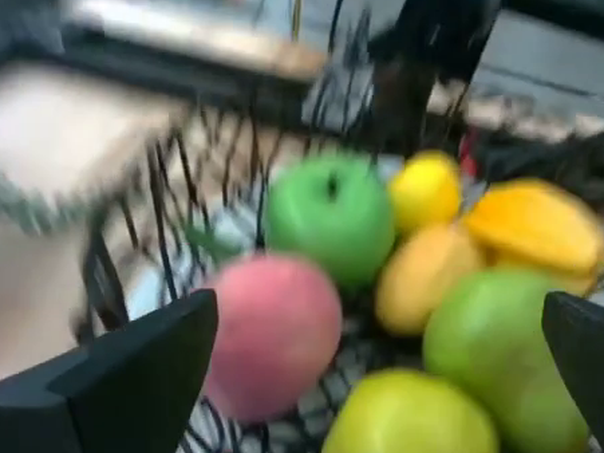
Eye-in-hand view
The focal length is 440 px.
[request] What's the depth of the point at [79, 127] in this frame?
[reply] The camera is 42.8 cm from the point at [79, 127].
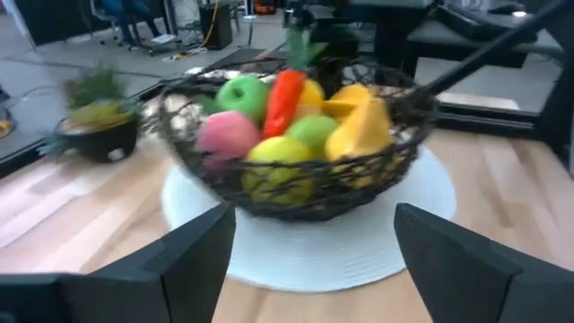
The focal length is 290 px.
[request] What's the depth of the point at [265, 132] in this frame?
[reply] The camera is 34.6 cm from the point at [265, 132].
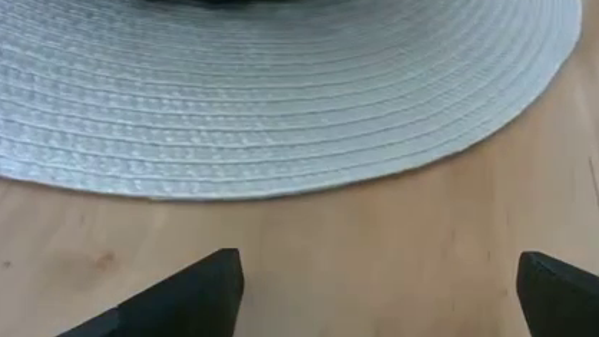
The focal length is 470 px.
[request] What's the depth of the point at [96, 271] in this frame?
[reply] The camera is 11.9 cm from the point at [96, 271].
